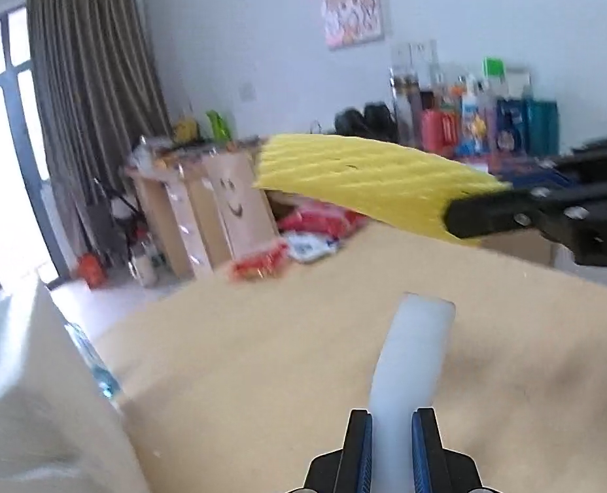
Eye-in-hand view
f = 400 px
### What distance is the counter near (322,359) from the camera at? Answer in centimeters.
35.1

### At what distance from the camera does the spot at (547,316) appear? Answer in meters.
0.327

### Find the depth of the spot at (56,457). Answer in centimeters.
14.5

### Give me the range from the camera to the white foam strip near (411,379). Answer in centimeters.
12.3

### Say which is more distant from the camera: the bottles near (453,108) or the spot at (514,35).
bottles near (453,108)

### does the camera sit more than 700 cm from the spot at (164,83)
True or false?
False

